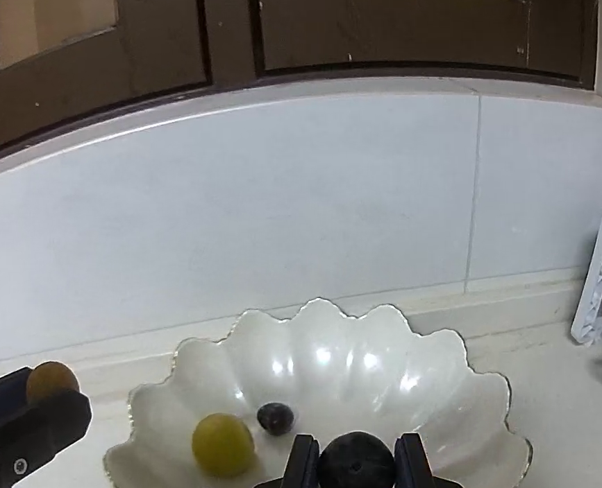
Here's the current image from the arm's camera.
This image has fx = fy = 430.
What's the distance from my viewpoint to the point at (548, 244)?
39.2 centimetres.
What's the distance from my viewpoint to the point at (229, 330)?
39.4 centimetres.
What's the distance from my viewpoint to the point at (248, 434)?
29.3 centimetres.
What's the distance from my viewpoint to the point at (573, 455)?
26.4 centimetres.
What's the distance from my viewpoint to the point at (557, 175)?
35.7 centimetres.
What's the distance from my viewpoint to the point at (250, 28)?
34.5 centimetres.
